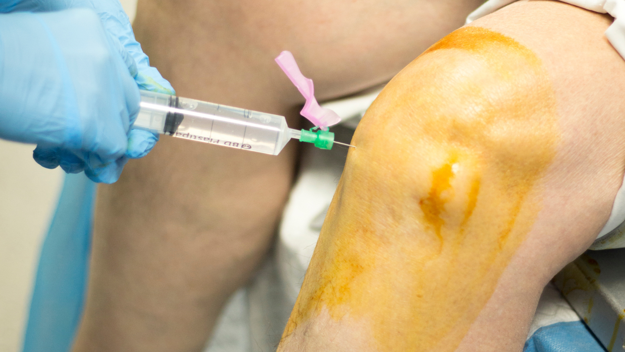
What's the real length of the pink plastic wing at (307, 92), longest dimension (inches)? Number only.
1.6

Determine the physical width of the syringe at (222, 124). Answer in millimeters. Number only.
20

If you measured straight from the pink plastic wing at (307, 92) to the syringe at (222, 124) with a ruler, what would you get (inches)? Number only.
1.8

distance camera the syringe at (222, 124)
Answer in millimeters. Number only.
255

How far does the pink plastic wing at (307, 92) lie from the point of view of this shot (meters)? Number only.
0.242

